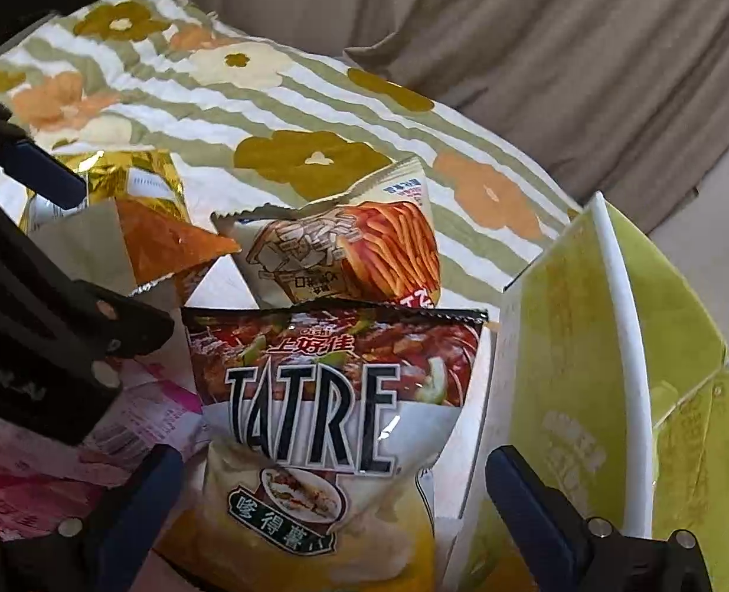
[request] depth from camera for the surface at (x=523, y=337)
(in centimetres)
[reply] Roughly 21.3 cm.
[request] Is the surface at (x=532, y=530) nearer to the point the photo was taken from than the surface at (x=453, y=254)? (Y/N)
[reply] Y.
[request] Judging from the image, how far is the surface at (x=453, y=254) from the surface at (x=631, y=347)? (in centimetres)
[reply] Roughly 52.1 cm.
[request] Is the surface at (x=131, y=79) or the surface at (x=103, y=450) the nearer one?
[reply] The surface at (x=103, y=450).
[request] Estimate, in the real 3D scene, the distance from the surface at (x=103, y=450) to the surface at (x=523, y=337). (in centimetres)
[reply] Roughly 22.7 cm.
